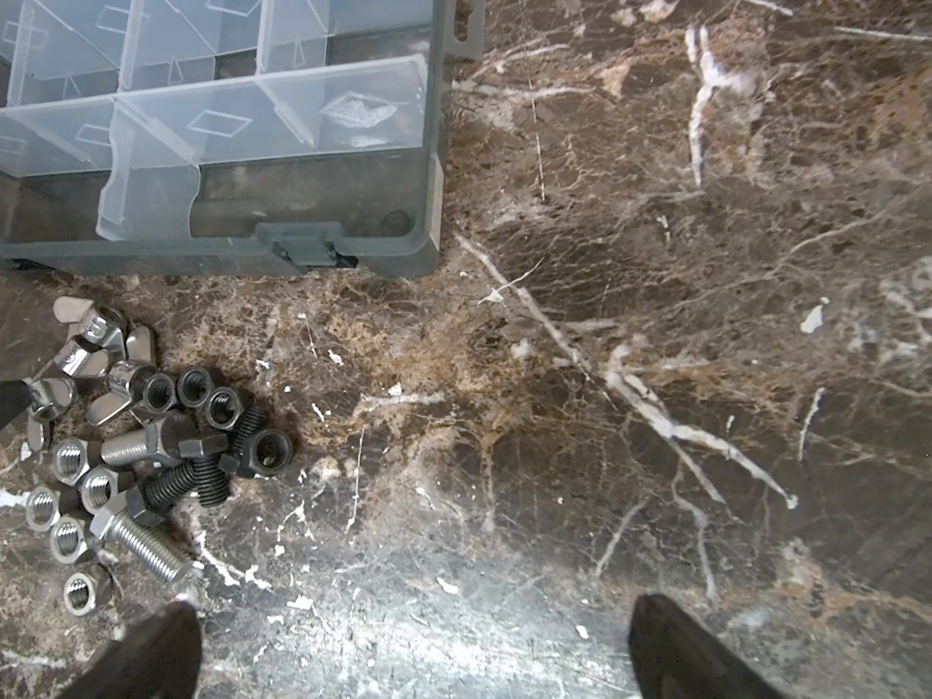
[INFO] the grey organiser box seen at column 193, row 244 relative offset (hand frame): 96 mm left; 42 mm up; 140 mm forward
